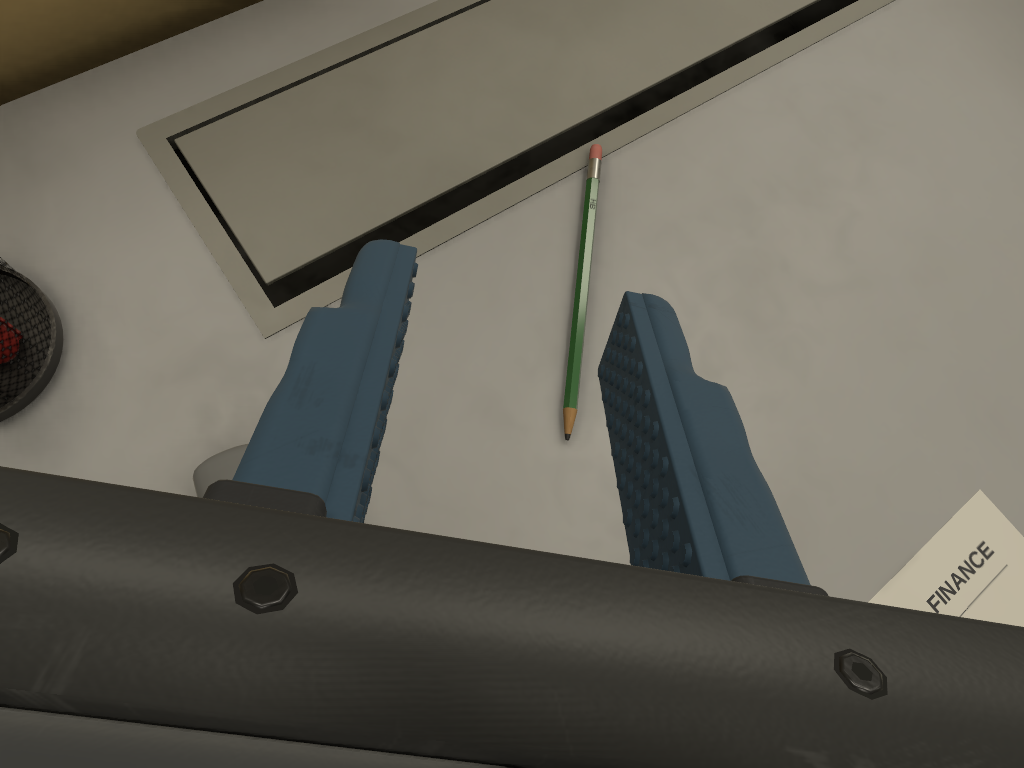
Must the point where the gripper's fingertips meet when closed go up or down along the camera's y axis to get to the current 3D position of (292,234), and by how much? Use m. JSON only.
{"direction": "up", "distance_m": 0.064}

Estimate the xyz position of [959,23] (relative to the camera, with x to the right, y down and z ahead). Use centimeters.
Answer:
(30.2, -24.4, 50.7)

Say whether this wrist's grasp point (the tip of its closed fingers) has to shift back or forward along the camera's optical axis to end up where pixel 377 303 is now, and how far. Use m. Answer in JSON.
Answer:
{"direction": "back", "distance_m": 0.030}

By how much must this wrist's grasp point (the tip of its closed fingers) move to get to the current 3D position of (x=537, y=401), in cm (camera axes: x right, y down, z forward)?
(1.3, 2.4, 23.2)

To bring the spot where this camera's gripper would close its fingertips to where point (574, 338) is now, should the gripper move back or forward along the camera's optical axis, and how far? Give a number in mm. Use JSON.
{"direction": "forward", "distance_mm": 238}

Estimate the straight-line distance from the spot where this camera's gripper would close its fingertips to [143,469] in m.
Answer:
0.267

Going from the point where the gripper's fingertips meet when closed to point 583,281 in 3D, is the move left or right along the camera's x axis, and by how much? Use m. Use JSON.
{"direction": "right", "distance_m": 0.038}

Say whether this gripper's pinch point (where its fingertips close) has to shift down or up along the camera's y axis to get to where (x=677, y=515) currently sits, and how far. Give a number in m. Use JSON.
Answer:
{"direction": "down", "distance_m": 0.032}

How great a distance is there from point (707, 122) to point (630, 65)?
0.193ft

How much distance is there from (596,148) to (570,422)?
16.3 centimetres

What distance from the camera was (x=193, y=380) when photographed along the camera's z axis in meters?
0.365

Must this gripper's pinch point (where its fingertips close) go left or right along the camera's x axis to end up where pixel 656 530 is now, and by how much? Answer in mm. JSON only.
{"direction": "right", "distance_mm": 21}

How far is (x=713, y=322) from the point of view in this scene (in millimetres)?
411

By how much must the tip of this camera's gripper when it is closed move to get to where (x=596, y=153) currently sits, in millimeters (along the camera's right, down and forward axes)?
(48, -116, 274)

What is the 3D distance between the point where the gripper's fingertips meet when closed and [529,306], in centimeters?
25.0

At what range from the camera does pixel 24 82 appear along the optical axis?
0.413 meters

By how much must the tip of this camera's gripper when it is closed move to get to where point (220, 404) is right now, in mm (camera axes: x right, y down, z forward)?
(-141, 25, 211)

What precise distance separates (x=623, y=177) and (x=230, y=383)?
0.800ft

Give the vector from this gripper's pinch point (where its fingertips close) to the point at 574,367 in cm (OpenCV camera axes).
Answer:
(3.2, 0.6, 23.3)

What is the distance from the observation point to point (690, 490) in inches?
3.99
